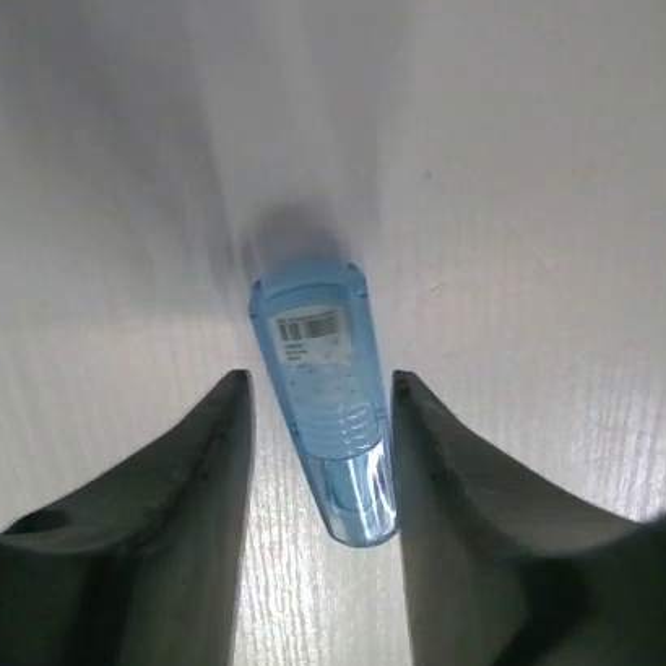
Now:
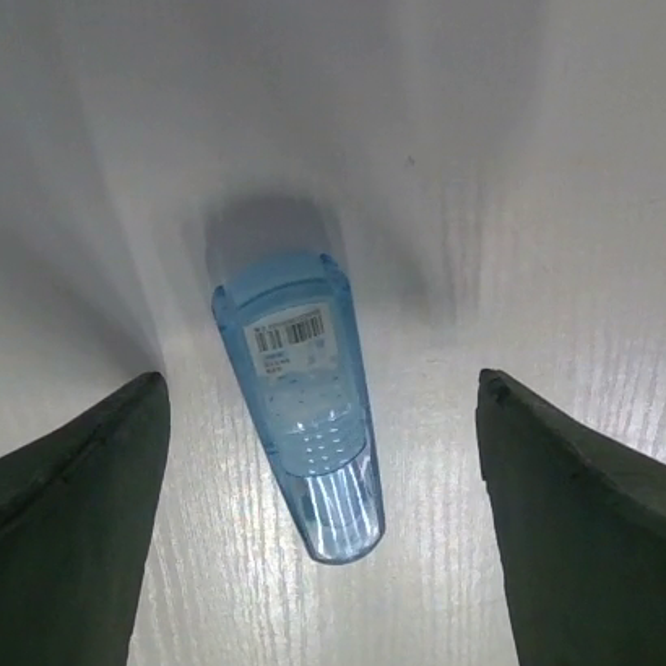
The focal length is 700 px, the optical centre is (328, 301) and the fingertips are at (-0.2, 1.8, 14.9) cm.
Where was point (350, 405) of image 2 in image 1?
[365, 399]
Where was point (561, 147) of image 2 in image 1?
[556, 162]
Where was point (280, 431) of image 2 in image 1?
[301, 413]
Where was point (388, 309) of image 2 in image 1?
[409, 308]
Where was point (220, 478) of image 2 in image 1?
[259, 465]
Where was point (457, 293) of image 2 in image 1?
[469, 293]
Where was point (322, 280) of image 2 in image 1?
[340, 285]
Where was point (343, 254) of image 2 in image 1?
[369, 257]
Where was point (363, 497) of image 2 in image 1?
[381, 484]
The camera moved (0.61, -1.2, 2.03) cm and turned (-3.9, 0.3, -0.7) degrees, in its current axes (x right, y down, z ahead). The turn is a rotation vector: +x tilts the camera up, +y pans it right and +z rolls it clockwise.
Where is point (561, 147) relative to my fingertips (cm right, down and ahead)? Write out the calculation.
In image 1: (556, 162)
Lens distortion: small
Without the rotation = (556, 162) rotated by (3.9, -0.3, 0.7) degrees = (558, 115)
Parallax in y = 115 − 147 = -32 px
Pixels from centre = 115 − 301 = -186 px
Depth = (focal length × move down − pixels from centre × move ahead) ÷ parallax = (700 × (-1.2) − (-186) × 2.03) ÷ (-32) = (-840 − (-377.58)) ÷ (-32) = -462.42 ÷ (-32) = 14.5 cm
Right of the camera = (x − centre x) × depth ÷ focal length = (561 − 328) × 14.5 ÷ 700 = 4.8 cm
Down from the camera = (y − centre y) × depth ÷ focal length = (147 − 301) × 14.5 ÷ 700 = -3.2 cm
Offset = (right, down, depth) − fingertips = (4.8, -3.2, 14.5) − (-0.2, 1.8, 14.9) = (5.0, -5.0, -0.4) cm
Between the fingers? no
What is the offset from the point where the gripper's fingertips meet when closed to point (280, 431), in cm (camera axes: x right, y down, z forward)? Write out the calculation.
In image 1: (301, 413)
Lens distortion: small
Without the rotation = (301, 413) rotated by (3.9, -0.3, 0.7) degrees = (297, 364)
Parallax in y = 364 − 431 = -67 px
Pixels from centre = 364 − 301 = 63 px
Depth = (focal length × move down − pixels from centre × move ahead) ÷ parallax = (700 × (-1.2) − 63 × 2.03) ÷ (-67) = (-840 − 127.89) ÷ (-67) = -967.89 ÷ (-67) = 14.4 cm
Right of the camera = (x − centre x) × depth ÷ focal length = (280 − 328) × 14.4 ÷ 700 = -1.0 cm
Down from the camera = (y − centre y) × depth ÷ focal length = (431 − 301) × 14.4 ÷ 700 = 2.7 cm
Offset = (right, down, depth) − fingertips = (-1.0, 2.7, 14.4) − (-0.2, 1.8, 14.9) = (-0.8, 0.9, -0.5) cm
Between the fingers? yes
